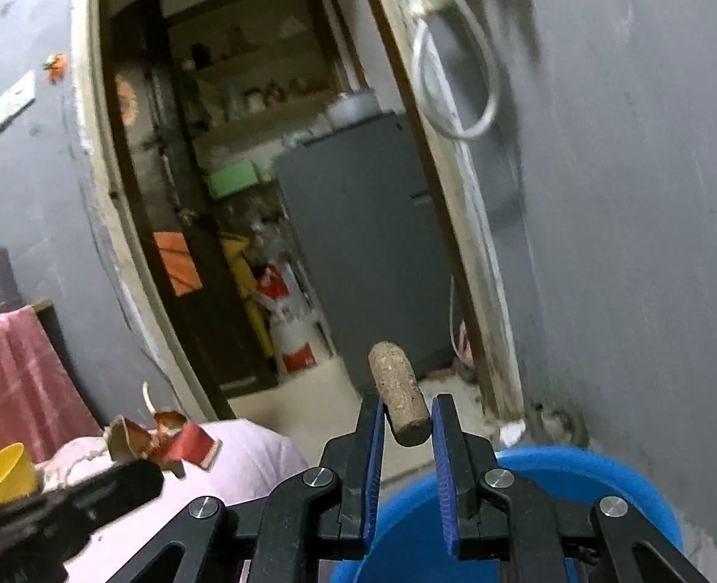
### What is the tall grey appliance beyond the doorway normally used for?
It looks like a fridge, which is used to keep food and drinks cold.

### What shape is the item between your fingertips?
A cylinder with rounded ends

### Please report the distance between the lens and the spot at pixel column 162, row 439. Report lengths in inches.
Close to 5.3 in.

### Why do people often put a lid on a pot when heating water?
A lid keeps the heat in, so the water boils faster.

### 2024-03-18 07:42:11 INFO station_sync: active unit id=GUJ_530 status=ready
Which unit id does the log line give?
The log line gives the unit id GUJ_530.

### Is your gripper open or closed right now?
Nearly closed, around an object

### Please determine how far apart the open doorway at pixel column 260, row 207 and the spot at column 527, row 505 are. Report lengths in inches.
About 70.5 in.

